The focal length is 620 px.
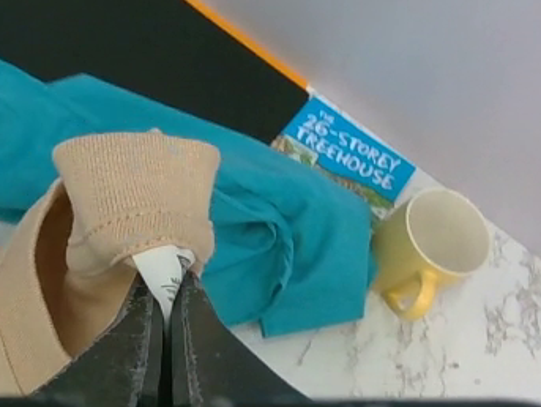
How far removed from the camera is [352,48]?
632 mm

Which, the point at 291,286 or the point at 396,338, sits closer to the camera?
the point at 291,286

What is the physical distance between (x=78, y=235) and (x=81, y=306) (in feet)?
0.086

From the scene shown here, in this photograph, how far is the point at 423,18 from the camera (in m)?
0.572

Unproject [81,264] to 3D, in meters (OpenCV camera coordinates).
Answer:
(-0.046, 0.015, 0.147)

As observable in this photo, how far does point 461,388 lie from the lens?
23.66 inches

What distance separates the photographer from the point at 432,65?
0.602 metres

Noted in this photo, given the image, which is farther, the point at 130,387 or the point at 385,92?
the point at 385,92

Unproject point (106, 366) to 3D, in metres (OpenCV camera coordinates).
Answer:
(-0.024, 0.024, 0.086)

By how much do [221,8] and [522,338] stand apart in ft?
1.514

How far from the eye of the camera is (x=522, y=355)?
25.28 inches

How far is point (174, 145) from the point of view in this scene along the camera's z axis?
15.1 centimetres

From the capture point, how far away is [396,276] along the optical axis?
1.823ft

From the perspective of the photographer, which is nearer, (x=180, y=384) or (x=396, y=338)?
(x=180, y=384)

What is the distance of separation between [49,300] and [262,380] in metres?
0.097

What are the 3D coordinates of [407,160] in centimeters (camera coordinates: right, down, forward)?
(14.6, -4.7, 69.8)

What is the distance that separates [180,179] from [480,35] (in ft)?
1.566

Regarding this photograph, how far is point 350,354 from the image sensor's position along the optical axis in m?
0.574

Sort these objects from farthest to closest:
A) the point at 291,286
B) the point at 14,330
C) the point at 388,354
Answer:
1. the point at 388,354
2. the point at 291,286
3. the point at 14,330

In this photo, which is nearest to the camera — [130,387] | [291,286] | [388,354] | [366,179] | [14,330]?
[130,387]

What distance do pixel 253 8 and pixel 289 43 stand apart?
53 mm

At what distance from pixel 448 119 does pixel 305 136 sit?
0.140 meters

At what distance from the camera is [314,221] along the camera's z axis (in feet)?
1.766
